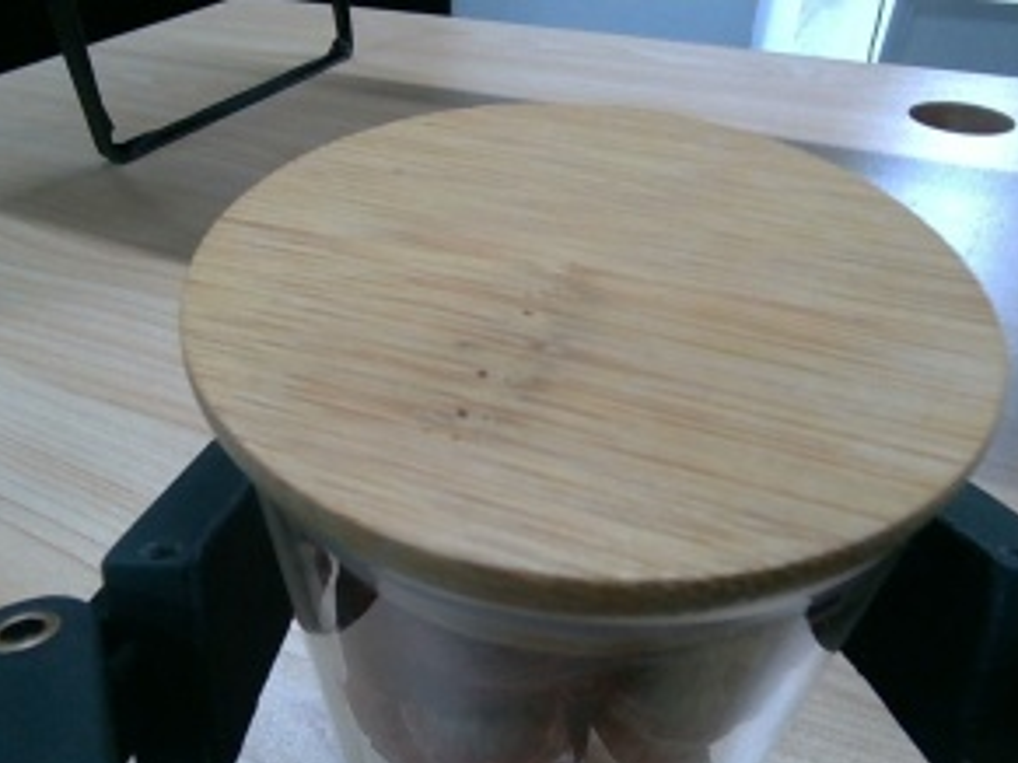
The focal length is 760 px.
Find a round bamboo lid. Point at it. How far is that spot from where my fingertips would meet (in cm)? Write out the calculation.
Where the fingertips would meet: at (545, 480), depth ≈ 11.2 cm
Round bamboo lid: at (596, 358), depth ≈ 6.1 cm
Forward = object depth - fingertip depth = 6.1 - 11.2 = -5.1 cm
Right of the fingertips ≈ 0.0 cm
Down from the fingertips ≈ -1.3 cm
Distance = √(forward² + right² + down²) = √((-5.1)² + 0.0² + (-1.3)²) = 5.3 cm
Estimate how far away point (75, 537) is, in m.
0.162
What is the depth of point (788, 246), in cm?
7.2
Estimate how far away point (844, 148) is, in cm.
31.4
